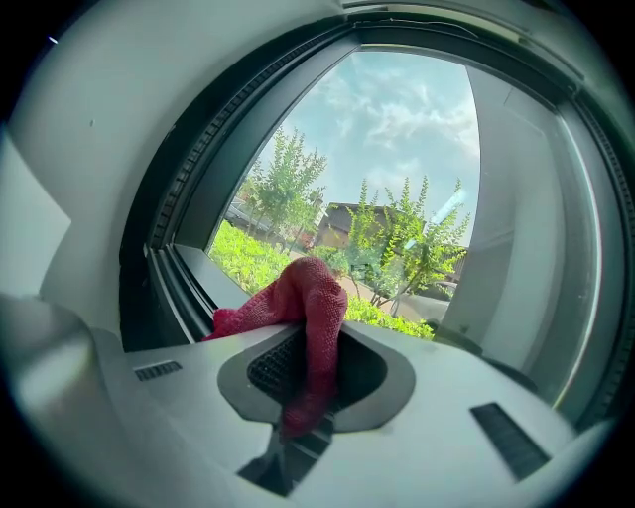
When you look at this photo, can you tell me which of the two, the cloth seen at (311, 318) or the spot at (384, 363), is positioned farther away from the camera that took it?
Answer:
cloth seen at (311, 318)
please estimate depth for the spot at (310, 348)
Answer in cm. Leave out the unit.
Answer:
8.0
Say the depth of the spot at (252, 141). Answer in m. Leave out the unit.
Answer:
0.202
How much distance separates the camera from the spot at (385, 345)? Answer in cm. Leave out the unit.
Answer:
6.4
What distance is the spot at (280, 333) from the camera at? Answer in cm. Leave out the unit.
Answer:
7.7
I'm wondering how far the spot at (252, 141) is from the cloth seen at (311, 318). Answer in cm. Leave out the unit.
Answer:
27.1
